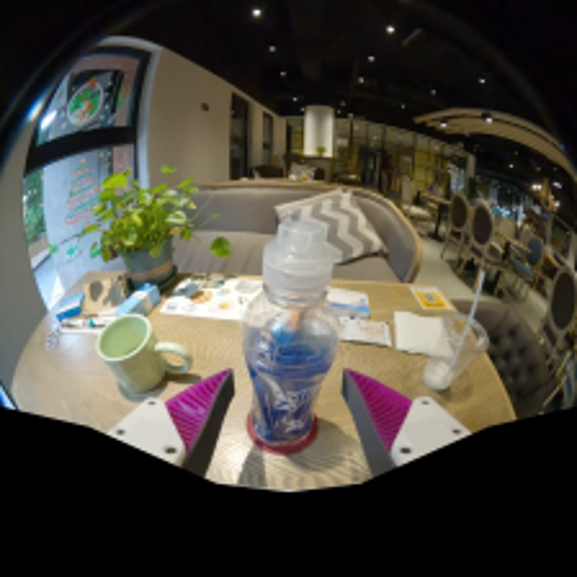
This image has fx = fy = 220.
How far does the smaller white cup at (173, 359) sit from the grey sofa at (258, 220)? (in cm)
121 cm

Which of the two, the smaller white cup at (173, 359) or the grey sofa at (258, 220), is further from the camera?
The grey sofa

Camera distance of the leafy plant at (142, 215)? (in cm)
38 cm

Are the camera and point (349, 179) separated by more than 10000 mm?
No

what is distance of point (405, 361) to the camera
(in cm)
34 cm

